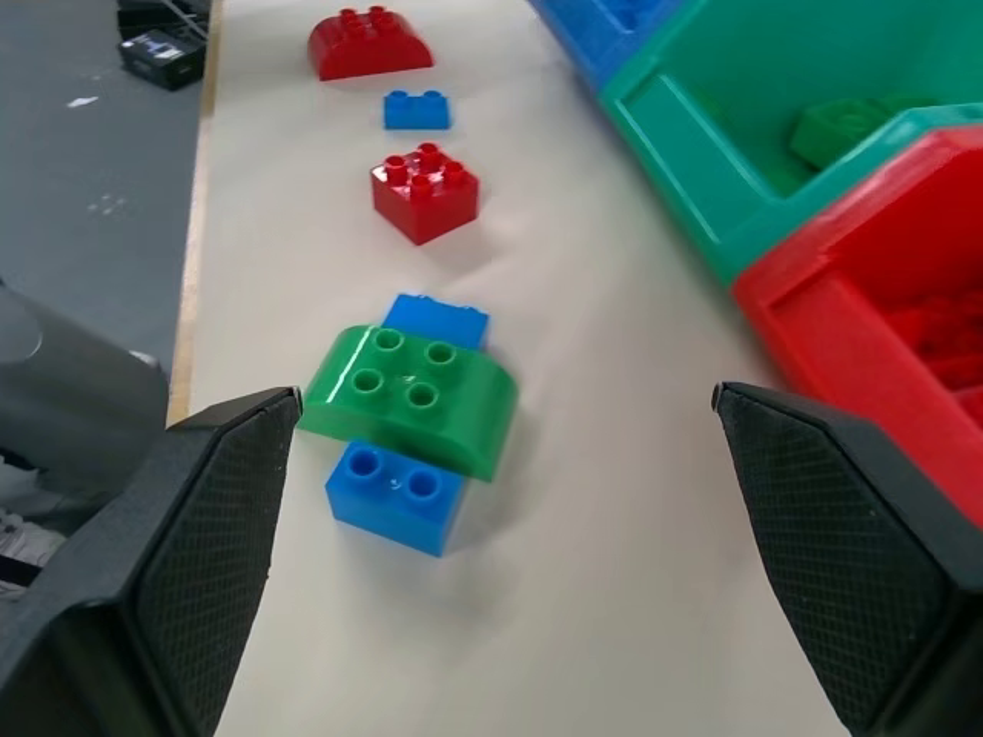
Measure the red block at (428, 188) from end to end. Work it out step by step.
Actual size ≈ 4.1 cm
Endpoints: (379, 212), (467, 171)
Apparent size = √((467 − 379)² + (212 − 171)²) = 97 px
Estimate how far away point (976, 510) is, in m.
0.140
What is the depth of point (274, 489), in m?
0.090
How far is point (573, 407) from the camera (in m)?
0.194
